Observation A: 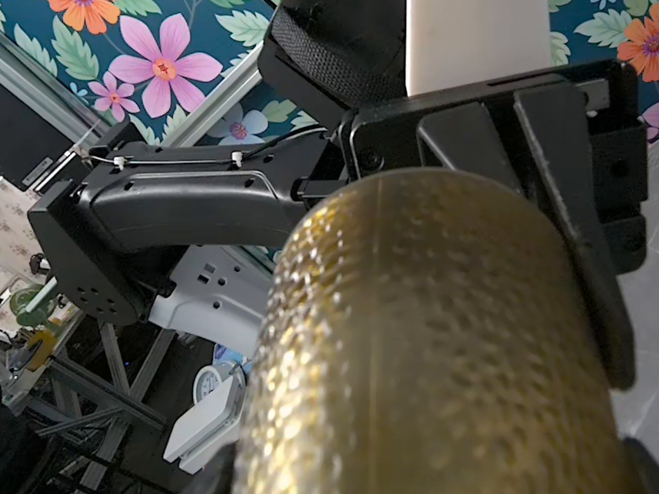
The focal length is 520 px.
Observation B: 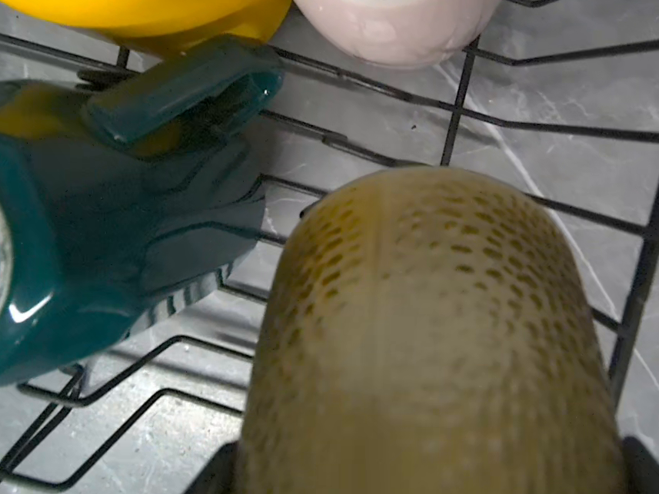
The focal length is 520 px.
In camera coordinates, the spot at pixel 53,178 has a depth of 13 centimeters.
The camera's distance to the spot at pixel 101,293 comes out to 14 centimeters.
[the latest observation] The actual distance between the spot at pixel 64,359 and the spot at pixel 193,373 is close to 14 centimeters.
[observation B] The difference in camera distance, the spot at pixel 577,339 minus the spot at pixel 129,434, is -22 centimeters.
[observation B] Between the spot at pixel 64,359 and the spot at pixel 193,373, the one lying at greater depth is the spot at pixel 193,373.
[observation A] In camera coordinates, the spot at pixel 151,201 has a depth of 36 centimeters.
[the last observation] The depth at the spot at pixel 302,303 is 9 centimeters.
